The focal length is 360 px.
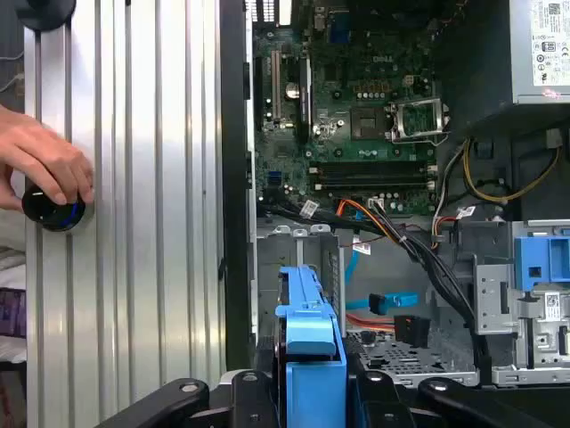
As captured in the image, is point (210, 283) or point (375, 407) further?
point (210, 283)

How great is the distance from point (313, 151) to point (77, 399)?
44.4cm

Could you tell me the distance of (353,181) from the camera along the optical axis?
1.420ft

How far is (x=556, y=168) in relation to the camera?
38.6cm

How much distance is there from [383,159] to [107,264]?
0.383 meters

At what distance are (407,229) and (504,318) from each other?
0.565 ft

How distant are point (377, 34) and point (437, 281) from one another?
321 millimetres

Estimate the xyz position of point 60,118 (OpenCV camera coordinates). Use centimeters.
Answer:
(-29.6, -13.2, 46.5)

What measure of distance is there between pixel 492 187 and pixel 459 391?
0.430 m

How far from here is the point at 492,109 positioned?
342 millimetres

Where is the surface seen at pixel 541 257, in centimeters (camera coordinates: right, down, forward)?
(22.0, 3.3, 29.7)

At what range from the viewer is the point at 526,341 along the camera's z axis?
306 mm

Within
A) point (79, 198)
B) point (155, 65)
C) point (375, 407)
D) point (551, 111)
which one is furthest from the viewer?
point (155, 65)

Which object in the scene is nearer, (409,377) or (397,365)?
(409,377)

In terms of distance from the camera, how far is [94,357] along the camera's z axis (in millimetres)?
458

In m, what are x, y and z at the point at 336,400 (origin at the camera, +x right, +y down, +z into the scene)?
(0.017, 0.059, 0.114)

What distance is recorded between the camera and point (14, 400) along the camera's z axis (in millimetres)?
482

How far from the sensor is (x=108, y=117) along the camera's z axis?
0.465 m

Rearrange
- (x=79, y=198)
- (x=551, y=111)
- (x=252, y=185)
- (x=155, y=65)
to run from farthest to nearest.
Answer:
(x=155, y=65) → (x=79, y=198) → (x=551, y=111) → (x=252, y=185)

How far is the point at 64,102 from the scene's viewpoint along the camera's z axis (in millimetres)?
466

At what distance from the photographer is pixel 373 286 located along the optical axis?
466 mm

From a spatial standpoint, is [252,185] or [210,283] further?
[210,283]

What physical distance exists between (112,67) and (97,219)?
0.670 feet
